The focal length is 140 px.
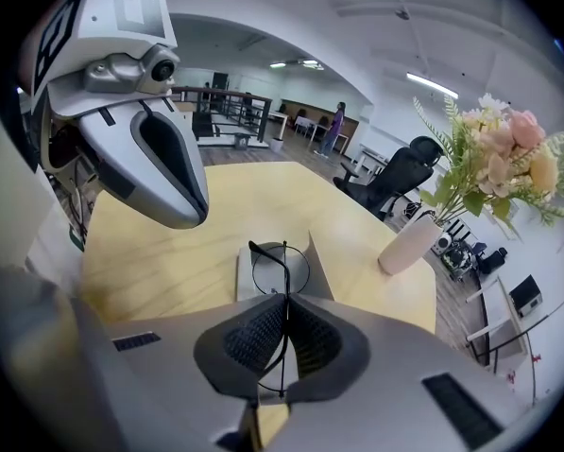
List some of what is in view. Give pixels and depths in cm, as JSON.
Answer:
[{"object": "case", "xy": [246, 274], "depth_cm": 15.3}]

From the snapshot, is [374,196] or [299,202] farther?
[374,196]

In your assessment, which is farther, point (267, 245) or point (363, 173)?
point (363, 173)

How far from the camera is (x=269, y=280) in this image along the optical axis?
17.3 centimetres

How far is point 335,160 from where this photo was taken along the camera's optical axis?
3944 mm

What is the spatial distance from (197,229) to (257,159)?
253.7cm

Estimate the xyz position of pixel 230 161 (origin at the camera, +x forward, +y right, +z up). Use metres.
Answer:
(2.117, -0.817, 1.028)

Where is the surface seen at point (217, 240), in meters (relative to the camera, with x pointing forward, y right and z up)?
(0.195, -0.091, -0.021)

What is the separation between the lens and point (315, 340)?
6.7cm

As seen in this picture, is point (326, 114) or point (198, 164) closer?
point (198, 164)

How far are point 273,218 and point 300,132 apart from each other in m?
6.260

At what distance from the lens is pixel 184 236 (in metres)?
0.183

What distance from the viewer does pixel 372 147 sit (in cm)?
379.0

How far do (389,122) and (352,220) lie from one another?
17.023 ft

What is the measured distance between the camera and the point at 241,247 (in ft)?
0.655

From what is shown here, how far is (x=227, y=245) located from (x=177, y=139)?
142 mm

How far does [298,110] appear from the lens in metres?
4.850

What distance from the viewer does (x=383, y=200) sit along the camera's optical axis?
3.365ft
